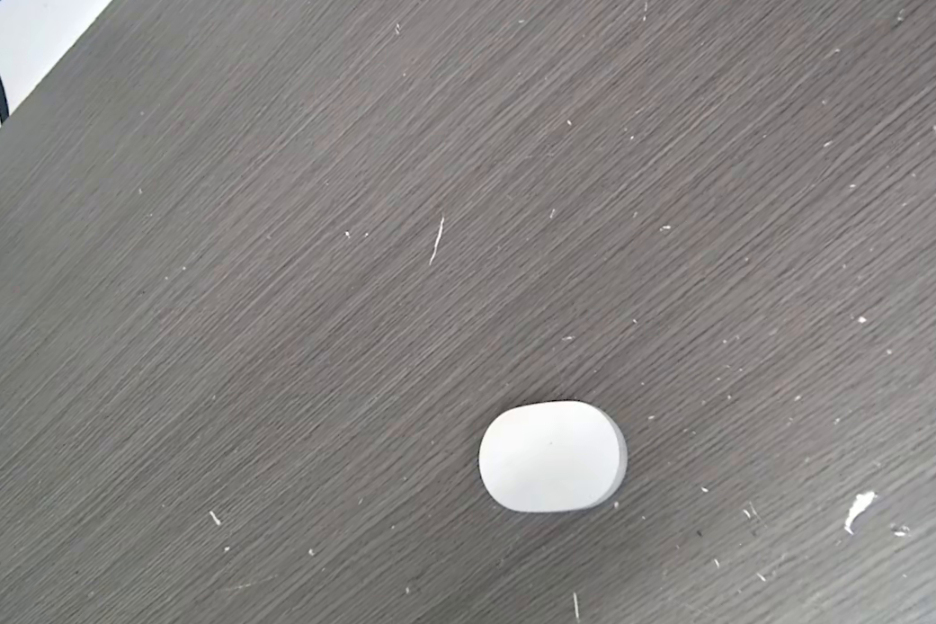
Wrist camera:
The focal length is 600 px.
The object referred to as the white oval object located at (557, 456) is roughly 0.06 m long.
